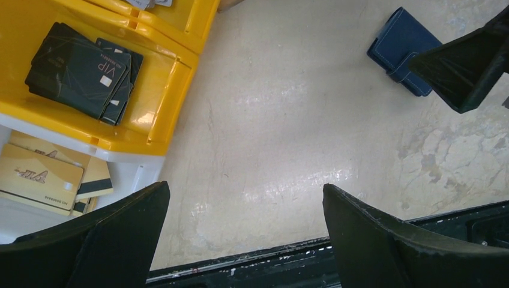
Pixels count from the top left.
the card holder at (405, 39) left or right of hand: right
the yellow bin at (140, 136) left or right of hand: left
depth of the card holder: 0.34 m
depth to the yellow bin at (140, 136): 0.29 m
